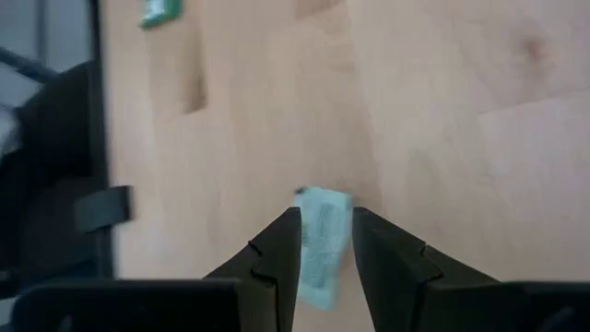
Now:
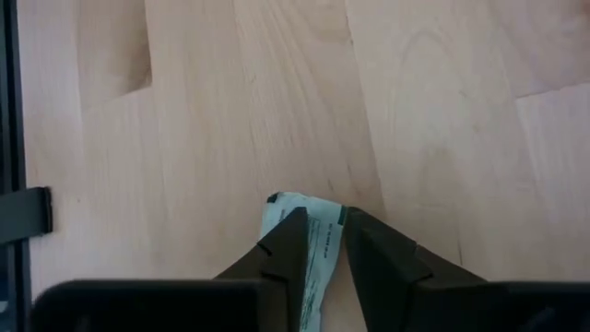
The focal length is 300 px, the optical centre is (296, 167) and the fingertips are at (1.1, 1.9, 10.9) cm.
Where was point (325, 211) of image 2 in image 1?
[337, 200]
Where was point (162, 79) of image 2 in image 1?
[215, 103]
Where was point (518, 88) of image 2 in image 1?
[480, 107]
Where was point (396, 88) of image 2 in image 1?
[390, 107]
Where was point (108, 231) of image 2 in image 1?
[173, 218]
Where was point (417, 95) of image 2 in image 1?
[405, 112]
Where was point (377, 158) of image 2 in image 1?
[376, 159]
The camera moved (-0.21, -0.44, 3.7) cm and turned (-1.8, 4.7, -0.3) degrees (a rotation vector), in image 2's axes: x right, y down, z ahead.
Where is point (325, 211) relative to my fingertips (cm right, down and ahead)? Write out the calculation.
In image 1: (337, 200)
Lens distortion: small
With the camera's turn undone = (337, 200) rotated by (1.8, -4.7, 0.3) degrees = (312, 190)
Shift in y = 190 - 211 = -21 px
Pixels from centre = 190 - 167 = 23 px
Depth = (focal length * move down - pixels from centre * move ahead) / shift = (300 * (-0.44) - 23 * 3.7) / (-21) = (-132 - 85.1) / (-21) = -217.1 / (-21) = 10.3 cm
Right of the camera = (x - centre x) * depth / focal length = (325 - 296) * 10.3 / 300 = 1.0 cm
Down from the camera = (y - centre y) * depth / focal length = (211 - 167) * 10.3 / 300 = 1.5 cm
Offset = (right, down, depth) - fingertips = (1.0, 1.5, 10.3) - (1.1, 1.9, 10.9) = (-0.1, -0.4, -0.6) cm
Between the fingers? yes
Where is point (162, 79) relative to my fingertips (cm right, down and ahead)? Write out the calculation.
In image 1: (215, 103)
Lens distortion: small
With the camera's turn undone = (215, 103) rotated by (1.8, -4.7, 0.3) degrees = (188, 91)
Shift in x = 188 - 162 = 26 px
Pixels from centre = 188 - 296 = -108 px
Depth = (focal length * move right - pixels from centre * move ahead) / shift = (300 * (-0.21) - (-108) * 3.7) / 26 = (-63 - (-399.6)) / 26 = 336.6 / 26 = 12.9 cm
Right of the camera = (x - centre x) * depth / focal length = (162 - 296) * 12.9 / 300 = -5.8 cm
Down from the camera = (y - centre y) * depth / focal length = (79 - 167) * 12.9 / 300 = -3.8 cm
Offset = (right, down, depth) - fingertips = (-5.8, -3.8, 12.9) - (1.1, 1.9, 10.9) = (-6.9, -5.7, 2.0) cm
Between the fingers? no
